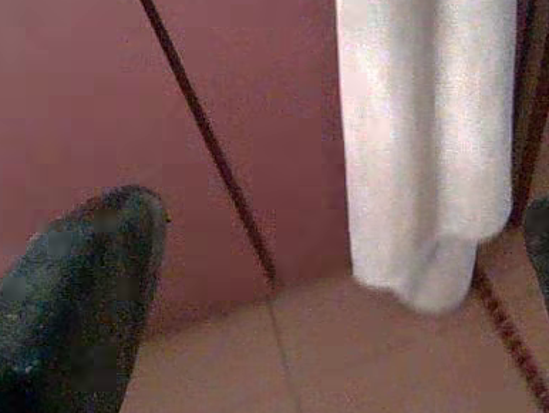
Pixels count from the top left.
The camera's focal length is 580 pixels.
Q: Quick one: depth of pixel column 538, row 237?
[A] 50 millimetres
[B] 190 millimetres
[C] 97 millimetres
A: [C] 97 millimetres
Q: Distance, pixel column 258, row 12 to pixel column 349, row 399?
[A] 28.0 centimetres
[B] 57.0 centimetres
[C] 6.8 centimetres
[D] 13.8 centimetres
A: [B] 57.0 centimetres
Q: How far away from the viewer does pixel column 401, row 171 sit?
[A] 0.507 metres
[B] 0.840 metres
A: [A] 0.507 metres
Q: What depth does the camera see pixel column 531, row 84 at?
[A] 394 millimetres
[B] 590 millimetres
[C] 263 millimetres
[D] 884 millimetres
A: [B] 590 millimetres
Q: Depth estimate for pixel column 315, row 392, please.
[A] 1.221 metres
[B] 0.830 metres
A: [B] 0.830 metres
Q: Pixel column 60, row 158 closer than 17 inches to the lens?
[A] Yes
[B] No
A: [B] No
